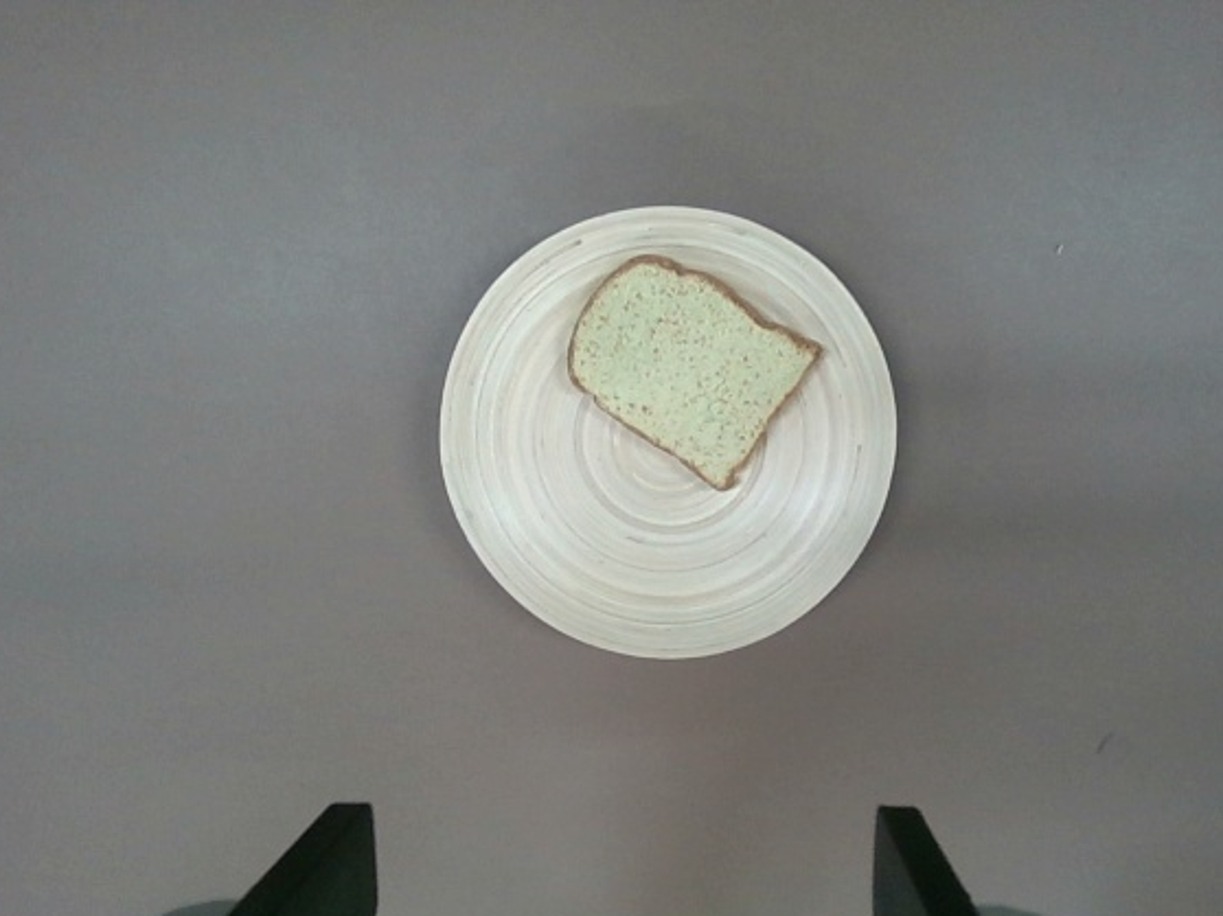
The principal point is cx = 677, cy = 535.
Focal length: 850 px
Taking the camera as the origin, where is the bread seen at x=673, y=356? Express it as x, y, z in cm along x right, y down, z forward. (-0.2, -11.6, 54.8)
